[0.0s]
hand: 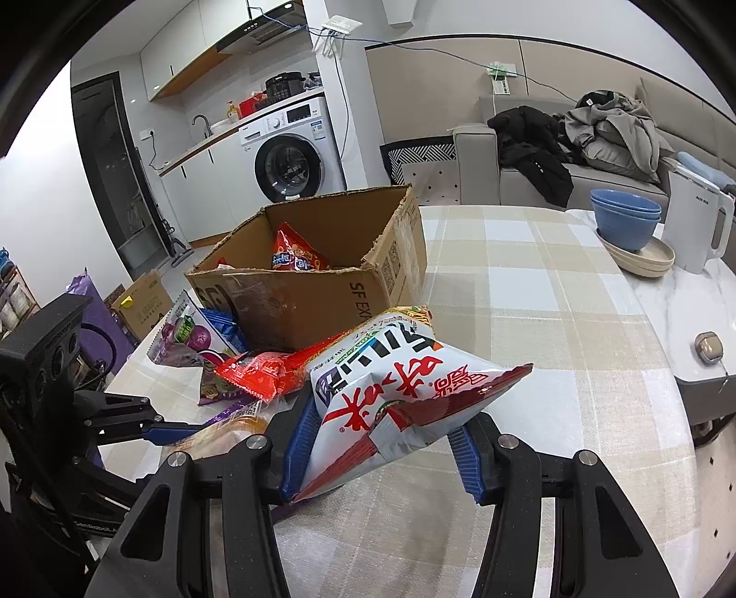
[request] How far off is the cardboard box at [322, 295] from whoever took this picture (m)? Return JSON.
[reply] {"result_m": 0.201}
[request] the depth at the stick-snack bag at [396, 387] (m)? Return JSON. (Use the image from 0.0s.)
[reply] {"result_m": 0.091}
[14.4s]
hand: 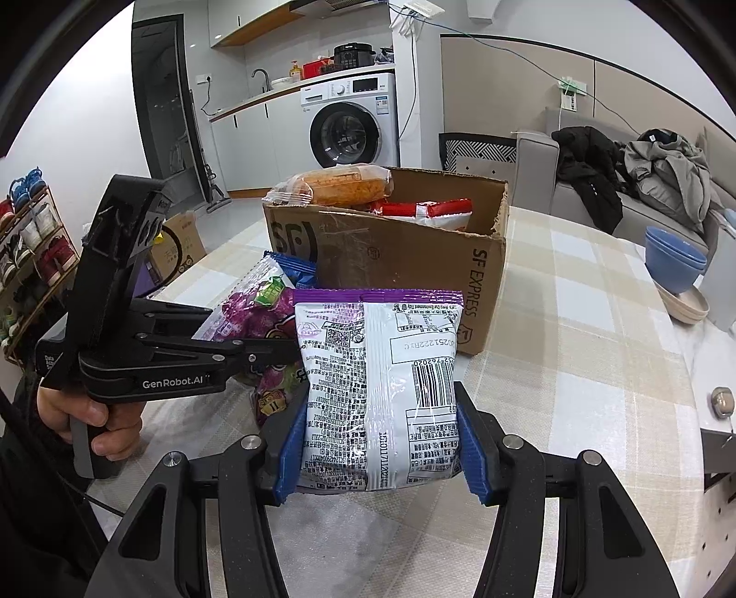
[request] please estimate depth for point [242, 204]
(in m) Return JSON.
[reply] {"result_m": 2.408}
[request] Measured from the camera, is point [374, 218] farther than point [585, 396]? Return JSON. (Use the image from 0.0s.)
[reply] {"result": true}
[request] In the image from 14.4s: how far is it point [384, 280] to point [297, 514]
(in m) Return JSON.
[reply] {"result_m": 0.187}
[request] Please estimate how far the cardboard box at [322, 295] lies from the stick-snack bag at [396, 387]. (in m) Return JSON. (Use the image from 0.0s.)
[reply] {"result_m": 0.127}
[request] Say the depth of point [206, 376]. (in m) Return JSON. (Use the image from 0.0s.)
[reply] {"result_m": 0.238}
